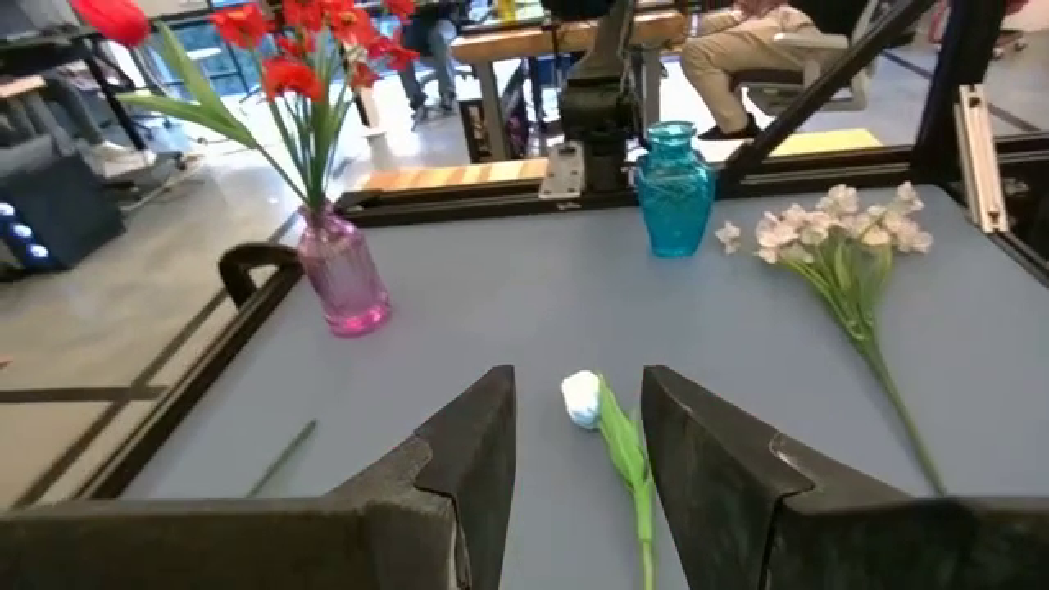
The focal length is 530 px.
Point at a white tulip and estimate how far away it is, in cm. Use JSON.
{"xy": [584, 399], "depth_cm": 37.2}
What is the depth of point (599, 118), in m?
0.594
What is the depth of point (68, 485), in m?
1.557
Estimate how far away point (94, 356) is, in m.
2.116
